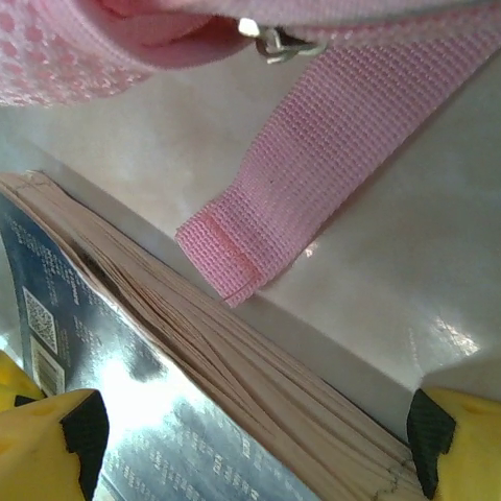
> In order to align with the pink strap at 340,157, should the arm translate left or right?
right
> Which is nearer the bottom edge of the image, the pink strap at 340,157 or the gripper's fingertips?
the gripper's fingertips
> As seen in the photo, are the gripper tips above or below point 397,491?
above
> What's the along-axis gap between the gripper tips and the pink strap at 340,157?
20 mm
